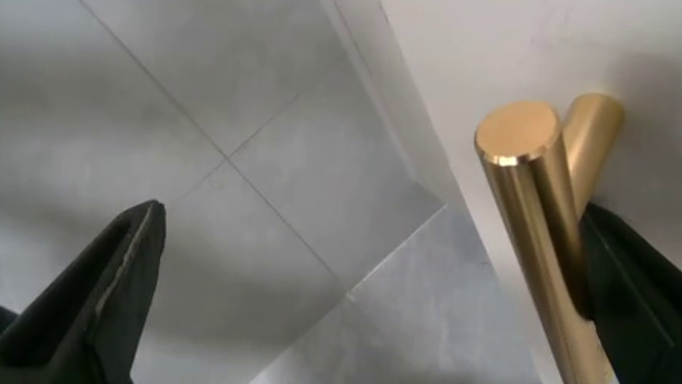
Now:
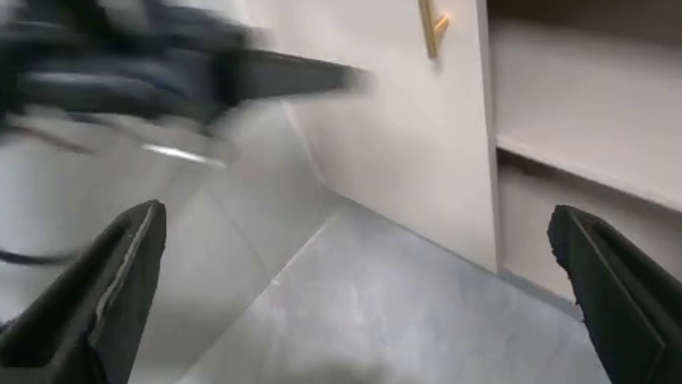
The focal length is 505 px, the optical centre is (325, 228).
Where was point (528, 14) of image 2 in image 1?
out of view
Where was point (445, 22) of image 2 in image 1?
out of view
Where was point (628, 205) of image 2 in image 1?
out of view
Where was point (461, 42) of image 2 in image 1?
out of view
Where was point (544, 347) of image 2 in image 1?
out of view
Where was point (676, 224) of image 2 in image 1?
out of view
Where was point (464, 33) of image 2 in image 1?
out of view
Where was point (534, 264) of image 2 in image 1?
out of view
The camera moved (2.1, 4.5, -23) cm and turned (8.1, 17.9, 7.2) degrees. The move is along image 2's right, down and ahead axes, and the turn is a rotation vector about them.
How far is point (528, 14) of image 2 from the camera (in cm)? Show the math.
Match in image 1: out of view, so can't triangulate
Estimated depth ≈ 72.5 cm
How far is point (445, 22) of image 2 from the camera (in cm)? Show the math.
Match in image 1: out of view, so can't triangulate
Estimated depth ≈ 53.4 cm
